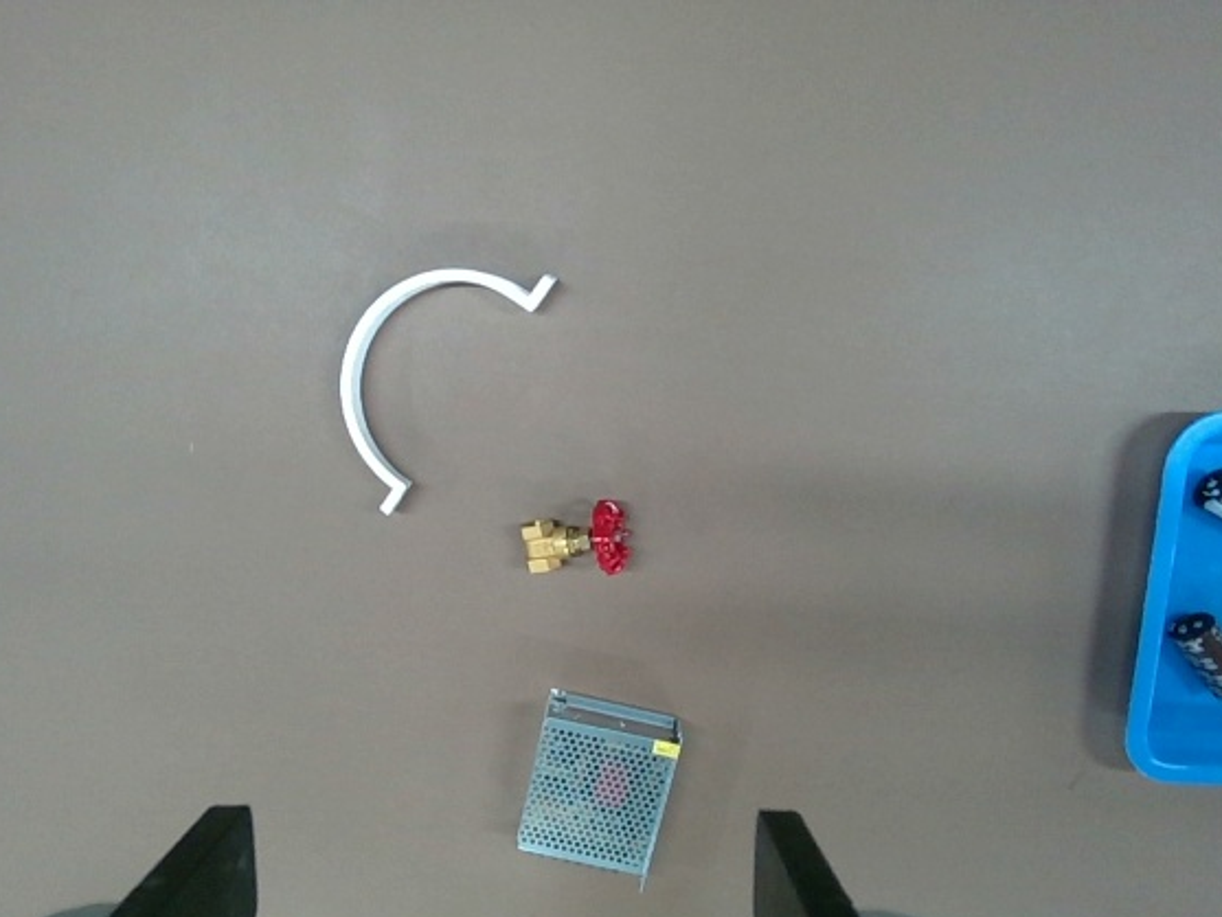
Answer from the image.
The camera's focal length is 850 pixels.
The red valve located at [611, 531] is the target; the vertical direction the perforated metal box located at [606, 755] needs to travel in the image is up.
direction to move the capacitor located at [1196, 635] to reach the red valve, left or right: left
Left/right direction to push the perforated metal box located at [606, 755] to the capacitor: right.
